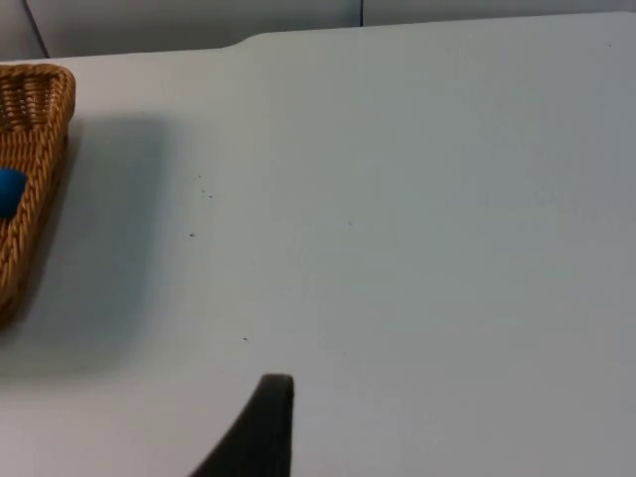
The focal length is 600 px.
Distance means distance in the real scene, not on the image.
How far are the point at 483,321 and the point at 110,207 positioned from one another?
339mm

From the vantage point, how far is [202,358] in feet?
1.457

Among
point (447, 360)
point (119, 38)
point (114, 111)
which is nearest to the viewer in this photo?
point (447, 360)

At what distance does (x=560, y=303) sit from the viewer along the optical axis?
1.516ft

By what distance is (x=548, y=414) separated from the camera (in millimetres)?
404

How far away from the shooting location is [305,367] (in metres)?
0.435

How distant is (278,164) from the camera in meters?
0.581

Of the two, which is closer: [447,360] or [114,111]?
[447,360]

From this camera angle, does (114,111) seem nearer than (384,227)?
No

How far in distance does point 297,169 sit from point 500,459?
0.314 m

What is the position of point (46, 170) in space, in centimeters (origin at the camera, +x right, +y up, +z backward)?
(-22.0, 7.0, -49.7)

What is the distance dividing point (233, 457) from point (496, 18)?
2.609 feet

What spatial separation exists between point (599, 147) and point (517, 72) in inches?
5.50

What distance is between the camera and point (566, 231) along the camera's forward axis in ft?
1.672

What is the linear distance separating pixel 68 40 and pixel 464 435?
2.188 ft

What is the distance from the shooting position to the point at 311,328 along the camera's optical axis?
457 mm

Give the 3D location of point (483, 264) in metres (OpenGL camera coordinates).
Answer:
(0.134, -0.007, -0.490)

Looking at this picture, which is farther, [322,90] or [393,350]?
[322,90]

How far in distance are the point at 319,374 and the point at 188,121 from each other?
32.8 centimetres

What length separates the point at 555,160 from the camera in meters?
0.568

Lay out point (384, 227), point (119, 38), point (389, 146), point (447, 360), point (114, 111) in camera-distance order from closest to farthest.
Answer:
point (447, 360)
point (384, 227)
point (389, 146)
point (114, 111)
point (119, 38)

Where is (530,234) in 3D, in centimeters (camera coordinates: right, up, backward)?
(17.8, 1.8, -51.0)

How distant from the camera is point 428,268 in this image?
49.0cm
